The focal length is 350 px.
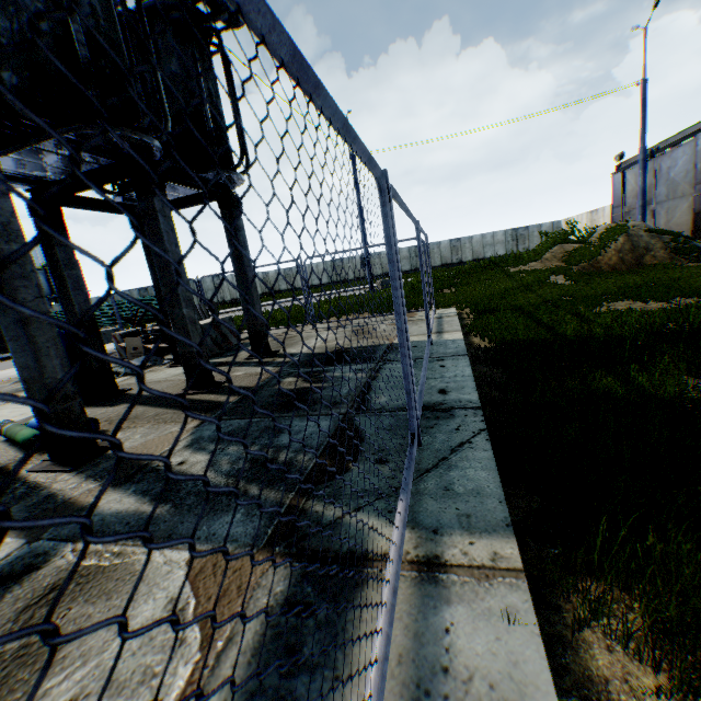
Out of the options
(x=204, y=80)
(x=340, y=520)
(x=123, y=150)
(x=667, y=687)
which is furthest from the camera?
(x=204, y=80)

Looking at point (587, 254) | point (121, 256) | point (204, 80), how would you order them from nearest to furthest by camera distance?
point (121, 256), point (204, 80), point (587, 254)

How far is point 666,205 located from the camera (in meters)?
20.9

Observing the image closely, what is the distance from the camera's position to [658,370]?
379cm

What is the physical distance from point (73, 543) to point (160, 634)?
4.27 feet

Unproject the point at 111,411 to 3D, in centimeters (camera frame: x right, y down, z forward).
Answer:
(-382, 97, 560)

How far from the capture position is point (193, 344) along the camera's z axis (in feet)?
1.67

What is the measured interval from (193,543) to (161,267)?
5903 millimetres

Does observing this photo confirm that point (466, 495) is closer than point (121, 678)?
No

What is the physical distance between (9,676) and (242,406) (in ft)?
10.7

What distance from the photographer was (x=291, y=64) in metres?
0.96

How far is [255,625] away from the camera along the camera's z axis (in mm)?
1660

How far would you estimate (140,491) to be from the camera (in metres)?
3.04

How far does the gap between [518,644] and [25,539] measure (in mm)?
3338

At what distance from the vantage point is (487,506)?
2.19 metres

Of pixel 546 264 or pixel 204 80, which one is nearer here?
pixel 204 80

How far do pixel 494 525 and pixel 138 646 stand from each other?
1911 millimetres

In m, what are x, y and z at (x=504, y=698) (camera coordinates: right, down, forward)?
(0.55, 1.24, 1.25)

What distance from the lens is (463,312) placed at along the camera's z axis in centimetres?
1045

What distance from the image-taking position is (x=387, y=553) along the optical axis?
1953mm

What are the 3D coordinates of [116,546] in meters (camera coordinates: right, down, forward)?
(-1.59, 1.33, 2.38)

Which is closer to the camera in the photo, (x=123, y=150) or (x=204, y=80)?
(x=123, y=150)

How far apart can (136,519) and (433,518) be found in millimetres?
2190
